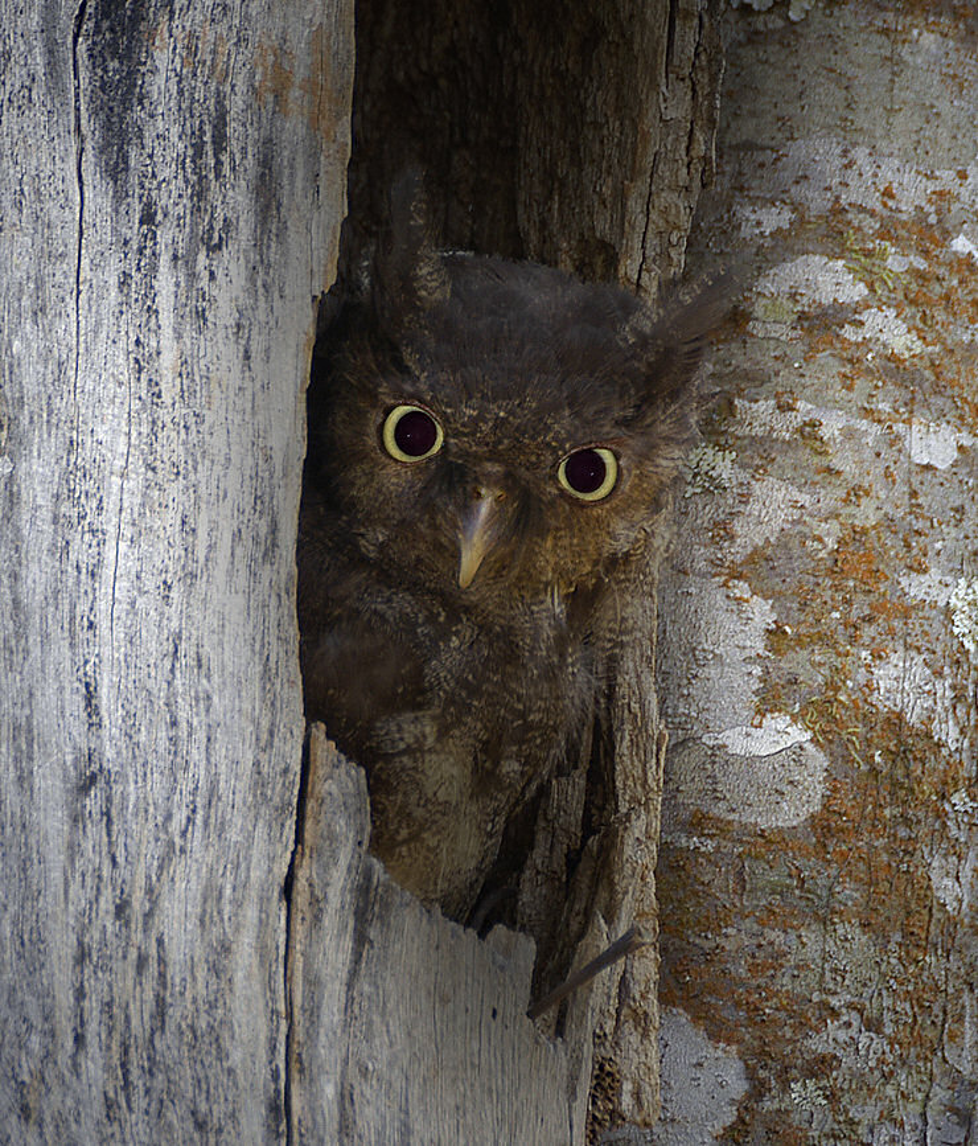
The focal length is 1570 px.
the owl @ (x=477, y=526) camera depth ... 29.0 centimeters
